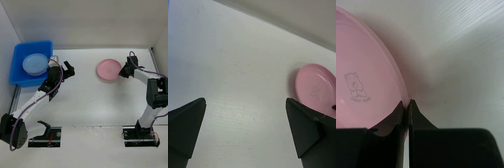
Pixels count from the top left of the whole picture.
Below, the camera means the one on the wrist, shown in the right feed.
Between the surface at 476,146 and the surface at 351,106, the one that lies farther from the camera is the surface at 351,106.
Of the pair the surface at 481,58 and the pink plate at 342,70, the one farther out is the pink plate at 342,70.
The camera is separated from the surface at 439,37 by 150 mm.
Between the surface at 464,126 and the surface at 345,22, the one that comes first in depth is the surface at 345,22.
The surface at 496,53 appears at a camera distance of 135 mm.
The distance separating the pink plate at 342,70 and the surface at 464,126 is roughly 178 mm.
The surface at 476,146 and the surface at 439,37 sit about 135 mm from each other.
